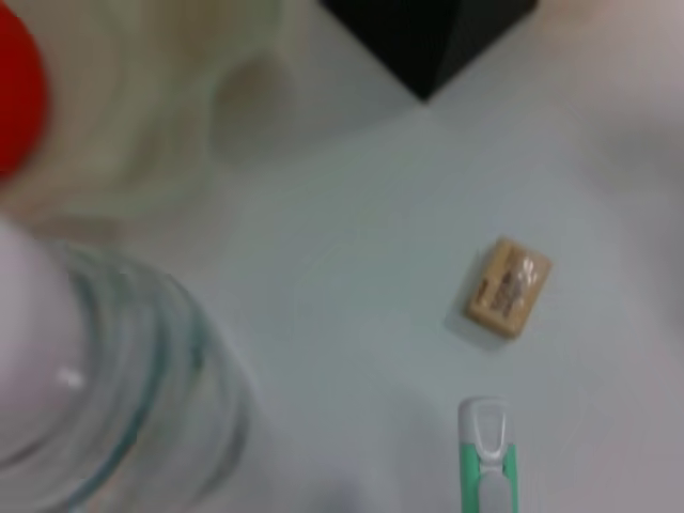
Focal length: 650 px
distance from camera to the small tan eraser located at column 510, row 288? Give it in cm. Leave out the unit.
25.3
Estimate the camera's range to the point at column 509, row 390. Give it in cm. Leave out the unit.
25.1
Give me the depth of the point at column 531, row 339. Give it in cm. Leave out the unit.
25.7
How far away does the point at column 37, row 86 sit from the point where this was shot? Give it in cm. Leave out the unit.
25.0
